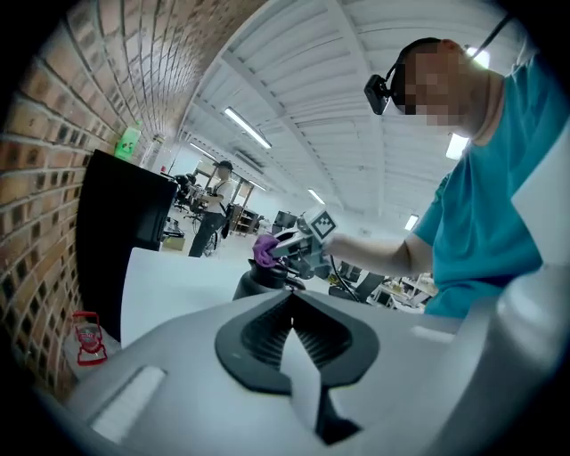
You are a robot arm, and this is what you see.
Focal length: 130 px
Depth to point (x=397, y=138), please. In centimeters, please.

149.6 cm

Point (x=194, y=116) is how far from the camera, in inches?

106.2 in

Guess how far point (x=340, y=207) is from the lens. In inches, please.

178.7 in

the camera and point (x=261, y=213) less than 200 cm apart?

No

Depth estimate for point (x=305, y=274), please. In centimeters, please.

211.2 cm

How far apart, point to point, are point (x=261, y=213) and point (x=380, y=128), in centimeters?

398.5 cm

